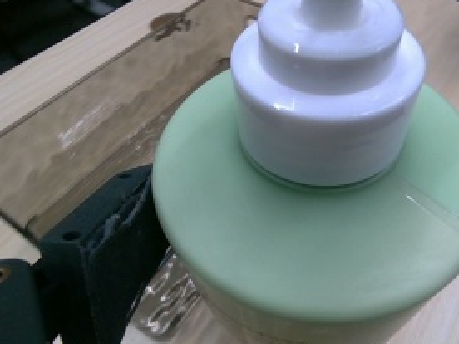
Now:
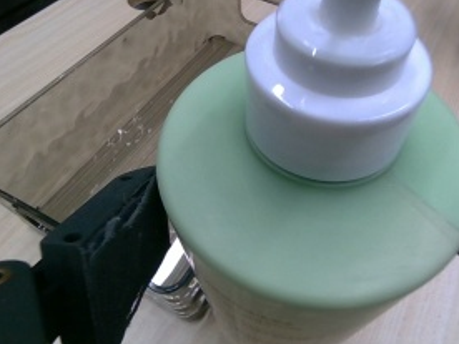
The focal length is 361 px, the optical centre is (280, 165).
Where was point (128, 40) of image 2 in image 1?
[132, 61]
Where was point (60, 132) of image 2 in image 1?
[60, 146]
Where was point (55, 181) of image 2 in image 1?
[55, 193]
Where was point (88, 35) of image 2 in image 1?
[110, 57]
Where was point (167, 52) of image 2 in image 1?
[173, 73]
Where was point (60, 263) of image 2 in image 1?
on the gripper
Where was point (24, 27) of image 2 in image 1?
[54, 49]
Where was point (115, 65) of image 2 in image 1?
[117, 84]
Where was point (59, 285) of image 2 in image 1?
on the gripper
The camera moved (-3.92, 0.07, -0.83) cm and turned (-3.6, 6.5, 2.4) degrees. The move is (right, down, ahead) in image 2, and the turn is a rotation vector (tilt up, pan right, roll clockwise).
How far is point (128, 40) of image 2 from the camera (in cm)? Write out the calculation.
Same point in image 1: (132, 61)
Lens distortion: small
Corrected for the turn = (132, 61) rotated by (3.6, -6.5, -2.4) degrees = (73, 37)
Shift in x = 73 - 128 = -55 px
Pixels from centre = 73 - 280 = -207 px
Depth = (focal length * move right - pixels from centre * move ahead) / shift = (361 * (-3.92) - (-207) * (-0.83)) / (-55) = (-1415.12 - 171.81) / (-55) = -1586.93 / (-55) = 28.9 cm
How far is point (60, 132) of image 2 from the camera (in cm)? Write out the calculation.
Same point in image 1: (60, 146)
Lens distortion: small
Corrected for the turn = (60, 146) rotated by (3.6, -6.5, -2.4) degrees = (-3, 132)
Shift in x = -3 - 60 = -63 px
Pixels from centre = -3 - 280 = -283 px
Depth = (focal length * move right - pixels from centre * move ahead) / shift = (361 * (-3.92) - (-283) * (-0.83)) / (-63) = (-1415.12 - 234.89) / (-63) = -1650.01 / (-63) = 26.2 cm
